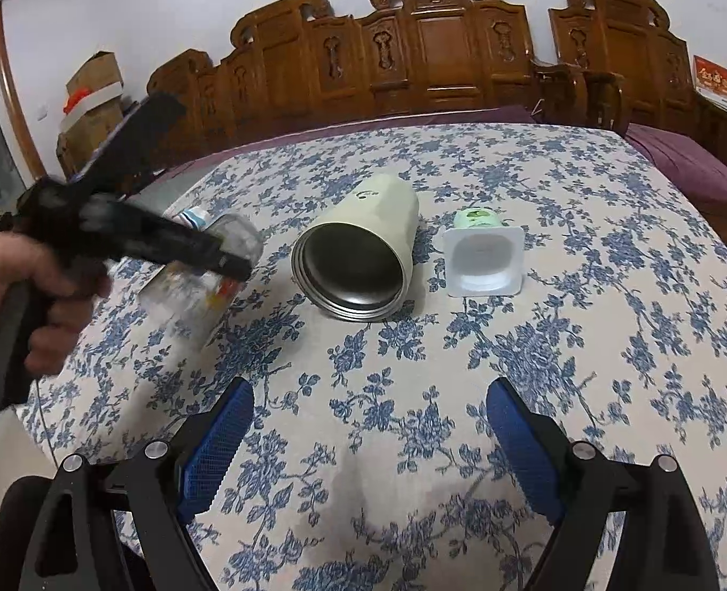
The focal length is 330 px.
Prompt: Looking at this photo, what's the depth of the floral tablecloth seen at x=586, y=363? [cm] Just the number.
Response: 19.3

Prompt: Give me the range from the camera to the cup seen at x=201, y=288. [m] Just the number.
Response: 0.188

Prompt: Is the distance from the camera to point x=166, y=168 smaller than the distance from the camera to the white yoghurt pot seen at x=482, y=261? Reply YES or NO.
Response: NO

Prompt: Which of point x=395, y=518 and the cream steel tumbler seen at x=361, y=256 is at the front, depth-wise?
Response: point x=395, y=518

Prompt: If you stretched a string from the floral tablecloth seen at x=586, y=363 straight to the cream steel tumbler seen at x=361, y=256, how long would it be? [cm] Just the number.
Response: 19.3

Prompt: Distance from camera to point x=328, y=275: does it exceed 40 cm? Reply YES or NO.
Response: NO

